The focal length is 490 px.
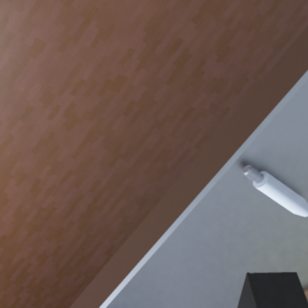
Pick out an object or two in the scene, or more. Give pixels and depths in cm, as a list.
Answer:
- plug (278, 191): 25.0 cm

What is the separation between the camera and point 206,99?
1073mm

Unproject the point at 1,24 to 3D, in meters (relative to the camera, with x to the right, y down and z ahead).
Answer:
(-0.288, -0.245, 0.893)

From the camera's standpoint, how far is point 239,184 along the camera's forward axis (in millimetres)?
254

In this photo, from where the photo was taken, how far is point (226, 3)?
97.4cm

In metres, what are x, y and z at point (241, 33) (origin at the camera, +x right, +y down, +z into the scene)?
(0.176, -0.245, 1.013)

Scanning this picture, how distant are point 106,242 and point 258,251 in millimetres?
963

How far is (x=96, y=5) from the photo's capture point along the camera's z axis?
3.013 feet

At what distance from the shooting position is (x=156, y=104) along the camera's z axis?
105.1 centimetres

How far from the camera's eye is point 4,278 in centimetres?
120.2

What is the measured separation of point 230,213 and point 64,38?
751 mm

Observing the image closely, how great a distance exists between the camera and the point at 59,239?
1176 millimetres

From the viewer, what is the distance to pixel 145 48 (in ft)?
3.223

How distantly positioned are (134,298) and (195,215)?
0.064 metres
